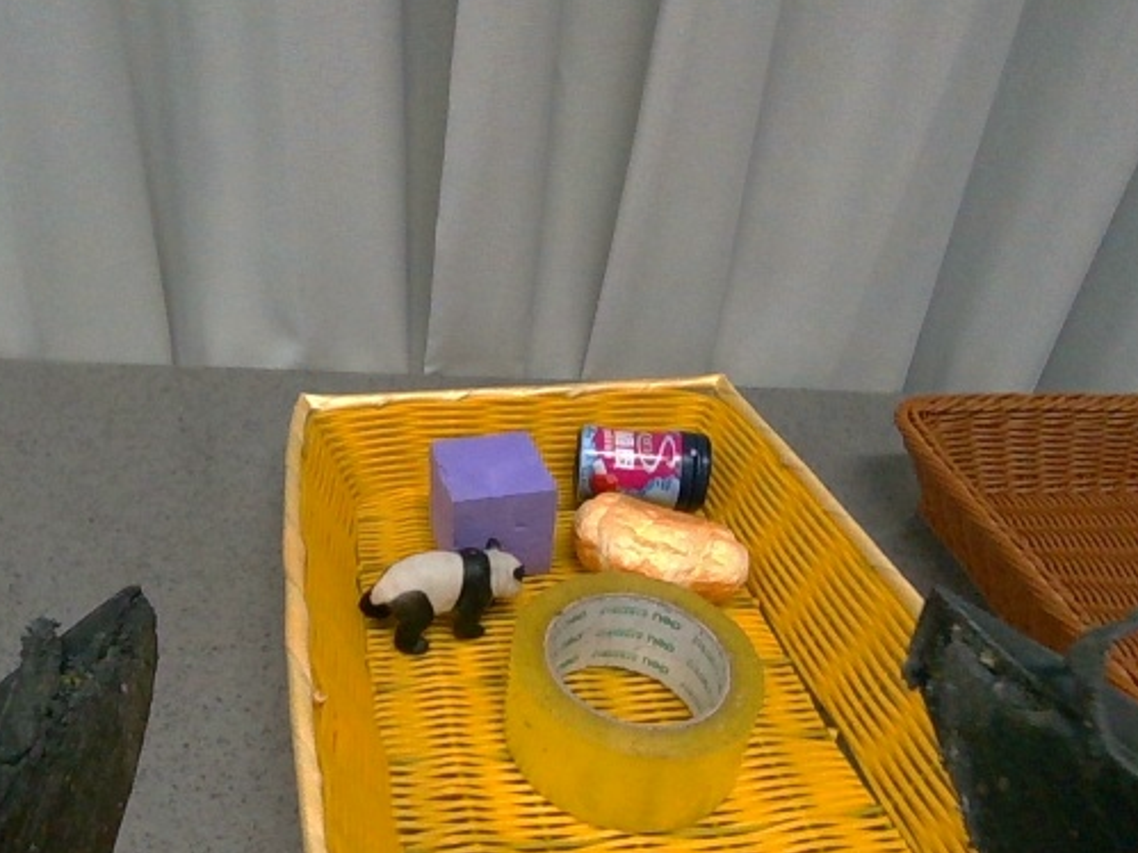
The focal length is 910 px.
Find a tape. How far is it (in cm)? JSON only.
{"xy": [637, 778], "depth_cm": 36.9}
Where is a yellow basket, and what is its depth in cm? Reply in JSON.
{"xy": [840, 824], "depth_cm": 39.3}
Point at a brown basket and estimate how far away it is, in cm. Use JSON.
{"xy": [1043, 489], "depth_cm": 61.8}
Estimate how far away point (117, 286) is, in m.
0.69
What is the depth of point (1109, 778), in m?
0.07
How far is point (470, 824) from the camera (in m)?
0.39
